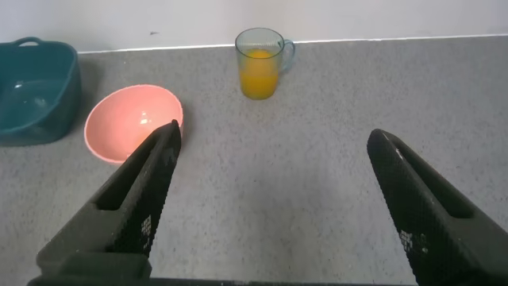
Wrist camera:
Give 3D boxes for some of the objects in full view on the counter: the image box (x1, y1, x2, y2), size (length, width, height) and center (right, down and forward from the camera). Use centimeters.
- glass mug: [235, 28, 295, 99], [19.9, 8.9, 10.8], [2.9, -18.6, 51.4] cm

